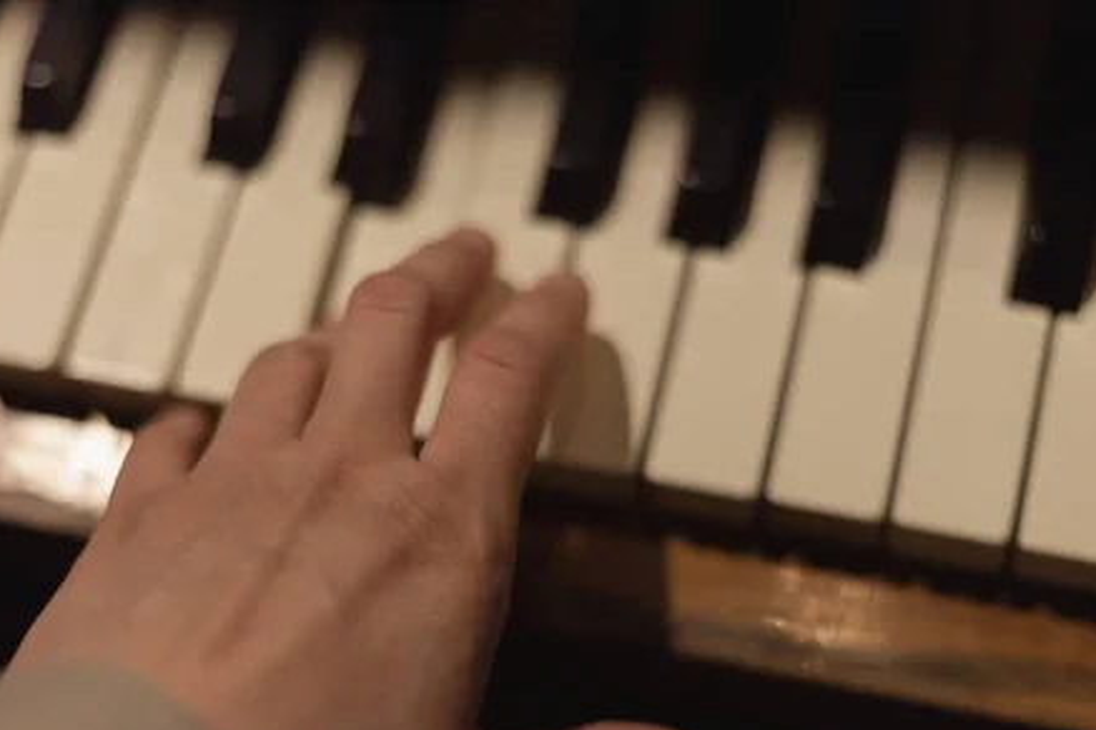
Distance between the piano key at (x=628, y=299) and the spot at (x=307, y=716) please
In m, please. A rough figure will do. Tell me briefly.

Roughly 0.13 meters in a straight line.

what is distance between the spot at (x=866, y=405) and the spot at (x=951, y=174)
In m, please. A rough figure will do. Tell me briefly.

Just about 0.06 meters.

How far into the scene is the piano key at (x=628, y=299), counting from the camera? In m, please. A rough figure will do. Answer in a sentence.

The piano key at (x=628, y=299) sits about 0.65 meters away.

